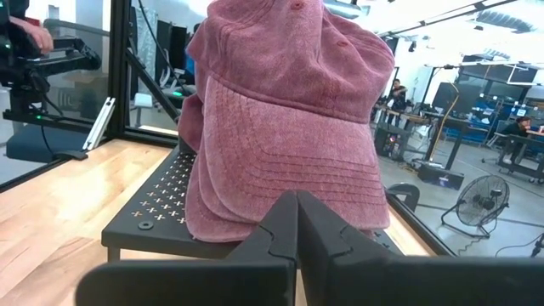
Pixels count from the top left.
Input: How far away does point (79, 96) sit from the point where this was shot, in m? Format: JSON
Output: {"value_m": 1.699}
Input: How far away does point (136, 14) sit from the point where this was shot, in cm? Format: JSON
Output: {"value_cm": 73.0}
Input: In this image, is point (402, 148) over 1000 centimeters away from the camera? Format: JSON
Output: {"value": false}
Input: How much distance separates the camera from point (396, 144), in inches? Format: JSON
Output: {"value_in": 195.4}
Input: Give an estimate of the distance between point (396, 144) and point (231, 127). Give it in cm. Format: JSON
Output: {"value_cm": 532.0}
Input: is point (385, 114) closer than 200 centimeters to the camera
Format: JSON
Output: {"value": false}
